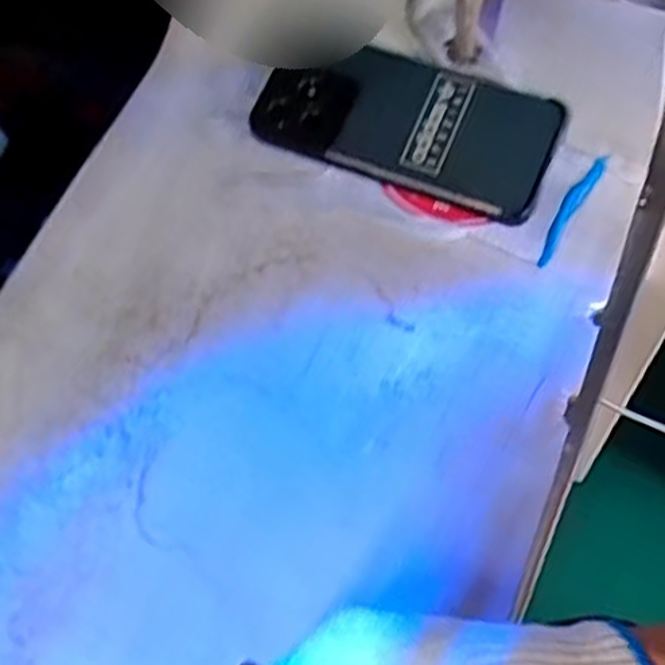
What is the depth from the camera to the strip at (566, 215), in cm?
49.2
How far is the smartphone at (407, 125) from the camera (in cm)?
50.0
